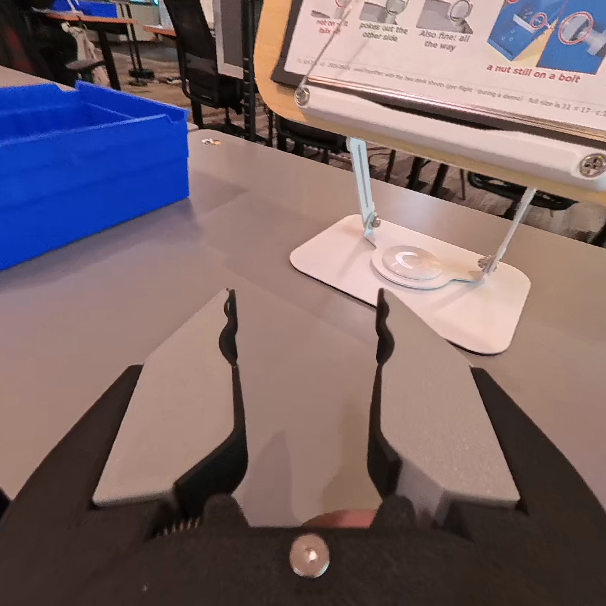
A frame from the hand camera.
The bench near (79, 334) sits 0.264 meters from the camera.
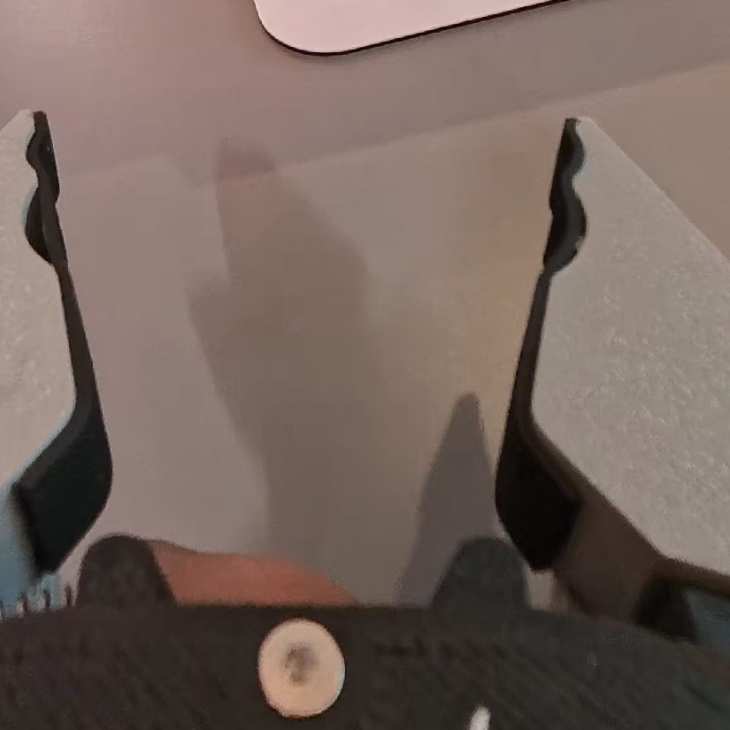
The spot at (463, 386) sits 0.208 meters from the camera.
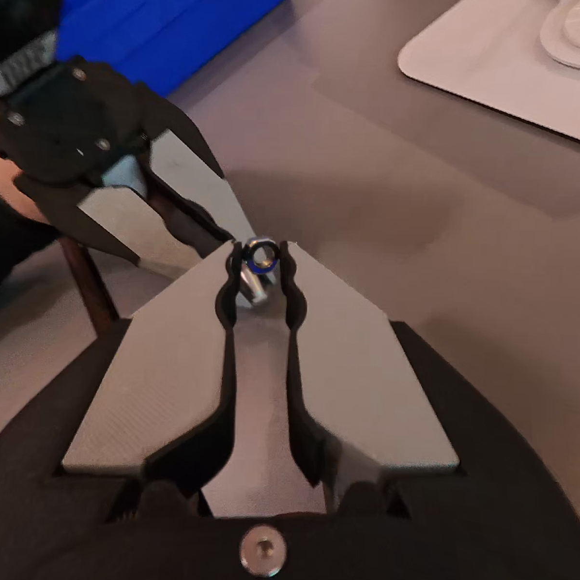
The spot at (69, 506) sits 0.056 meters from the camera.
